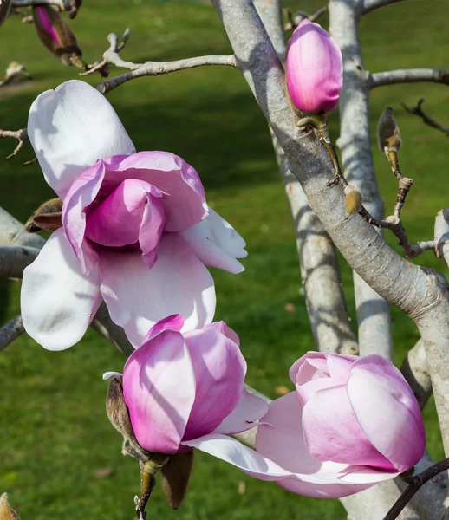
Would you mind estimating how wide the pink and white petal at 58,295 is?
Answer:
approximately 1.8 inches
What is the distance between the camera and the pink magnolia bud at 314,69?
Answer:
approximately 25.7 inches
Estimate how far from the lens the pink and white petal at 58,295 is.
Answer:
approximately 25.9 inches
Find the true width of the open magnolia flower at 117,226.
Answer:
approximately 5.8 inches
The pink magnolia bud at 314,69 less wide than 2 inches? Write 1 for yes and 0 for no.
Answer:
1
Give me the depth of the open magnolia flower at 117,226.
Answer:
approximately 25.9 inches
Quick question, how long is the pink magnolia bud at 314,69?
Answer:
approximately 2.1 inches
